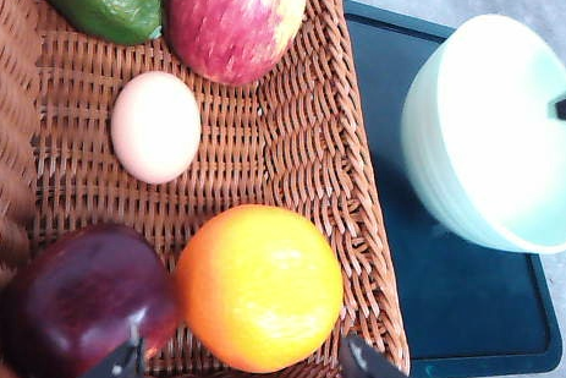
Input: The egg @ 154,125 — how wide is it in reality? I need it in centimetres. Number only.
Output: 4.3
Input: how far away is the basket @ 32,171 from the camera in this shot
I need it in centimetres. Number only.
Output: 26.7
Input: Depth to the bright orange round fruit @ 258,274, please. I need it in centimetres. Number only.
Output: 23.5
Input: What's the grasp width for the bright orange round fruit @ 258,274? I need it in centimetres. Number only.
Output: 7.4
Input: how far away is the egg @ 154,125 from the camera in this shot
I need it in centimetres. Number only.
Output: 26.6
